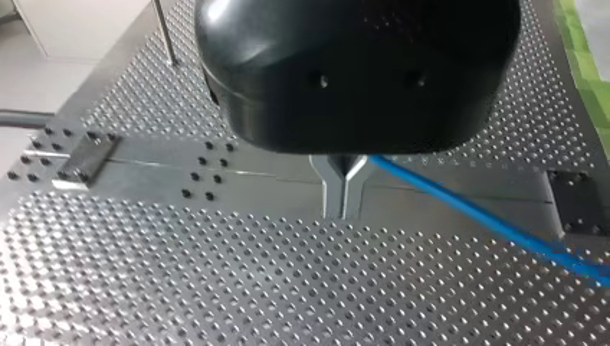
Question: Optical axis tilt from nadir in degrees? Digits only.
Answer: 44

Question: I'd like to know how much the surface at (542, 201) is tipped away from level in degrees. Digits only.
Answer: 0

